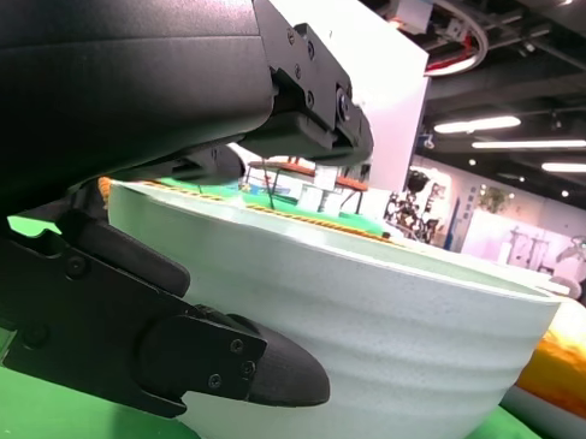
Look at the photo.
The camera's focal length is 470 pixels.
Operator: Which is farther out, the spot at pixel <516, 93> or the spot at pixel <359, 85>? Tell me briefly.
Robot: The spot at pixel <516, 93> is more distant.
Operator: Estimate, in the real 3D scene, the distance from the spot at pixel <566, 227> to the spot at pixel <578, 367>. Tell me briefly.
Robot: Close to 691 cm.
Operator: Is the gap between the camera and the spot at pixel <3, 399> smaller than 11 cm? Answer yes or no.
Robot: no
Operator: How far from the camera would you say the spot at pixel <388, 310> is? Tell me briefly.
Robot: It's about 13 cm away.
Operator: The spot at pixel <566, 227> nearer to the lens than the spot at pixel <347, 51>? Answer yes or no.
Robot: no
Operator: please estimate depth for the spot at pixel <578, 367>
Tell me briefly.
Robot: It's about 25 cm away.
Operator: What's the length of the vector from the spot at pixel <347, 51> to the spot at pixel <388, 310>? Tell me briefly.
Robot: That's roughly 240 cm.
